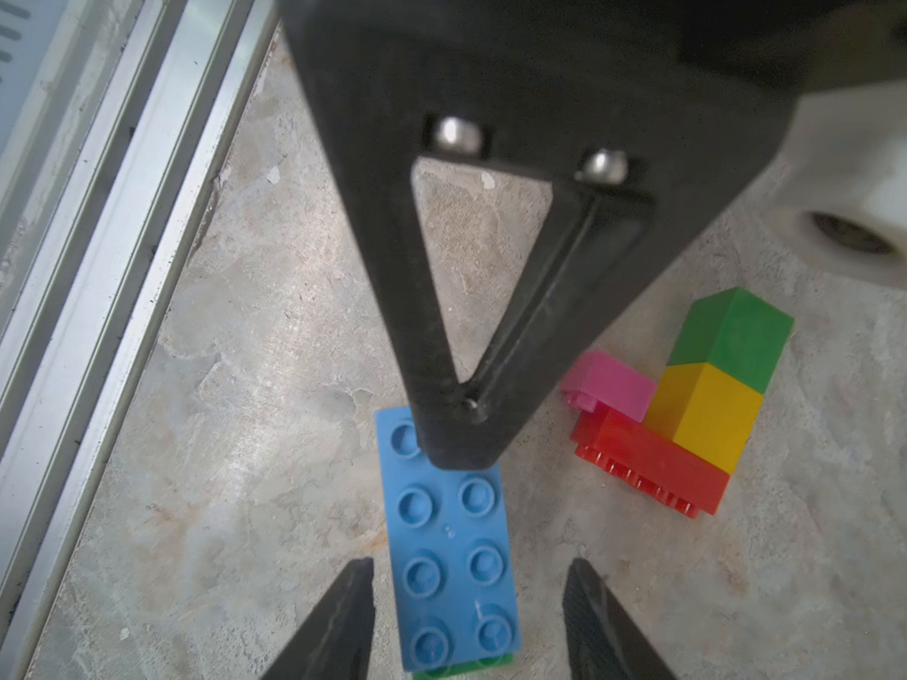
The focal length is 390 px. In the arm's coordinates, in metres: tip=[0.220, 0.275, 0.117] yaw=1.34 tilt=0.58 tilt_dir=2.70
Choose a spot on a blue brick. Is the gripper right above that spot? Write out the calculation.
Blue brick: pixel (449, 539)
Where the gripper would land: (468, 573)
Gap right in the picture ≈ -0.005 m
Gap up in the picture ≈ 0.007 m
Picture right, in the arm's axes = (cos(yaw), sin(yaw)) = (cos(1.34), sin(1.34)) = (0.229, 0.973)
Picture up, in the arm's axes = (-sin(yaw), cos(yaw)) = (-0.973, 0.229)
Move = gap right × picture right + gap up × picture up = -0.005 × (0.229, 0.973) + 0.007 × (-0.973, 0.229) = (-0.008, -0.003) m
New position = tip + move = (0.220, 0.275) + (-0.008, -0.003) = (0.212, 0.272) m
Distance to move = √((-0.008)² + (-0.003)²) = 0.009 m
Lined up (within 0.02 m)? 0.009 < 0.02, so yes
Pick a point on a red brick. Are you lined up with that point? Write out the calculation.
Red brick: pixel (646, 466)
Where the gripper would land: (468, 573)
Gap right in the picture ≈ 0.093 m
Gap up in the picture ≈ 0.011 m
Picture right, in the arm's axes = (cos(yaw), sin(yaw)) = (cos(1.34), sin(1.34)) = (0.229, 0.973)
Picture up, in the arm's axes = (-sin(yaw), cos(yaw)) = (-0.973, 0.229)
Move = gap right × picture right + gap up × picture up = 0.093 × (0.229, 0.973) + 0.011 × (-0.973, 0.229) = (0.011, 0.093) m
New position = tip + move = (0.220, 0.275) + (0.011, 0.093) = (0.231, 0.368) m
Distance to move = √(0.011² + 0.093²) = 0.094 m
Lined up (within 0.02 m)? 0.094 ≥ 0.02, so no
